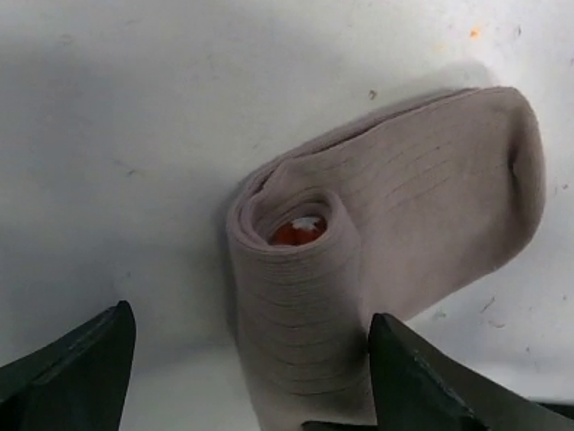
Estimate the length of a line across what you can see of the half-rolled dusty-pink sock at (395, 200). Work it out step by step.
True size ~ 12.1 cm
Edges: (245, 376), (491, 89)
Size in the image = sqrt((491 - 245)**2 + (376 - 89)**2) = 378 px
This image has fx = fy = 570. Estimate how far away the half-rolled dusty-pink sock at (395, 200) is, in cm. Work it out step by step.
Distance = focal length * true size / size in the image = 570 * 12.1 / 378 = 18.2 cm
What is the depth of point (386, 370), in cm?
12.9
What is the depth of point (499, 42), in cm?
18.8
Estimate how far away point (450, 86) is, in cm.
18.4
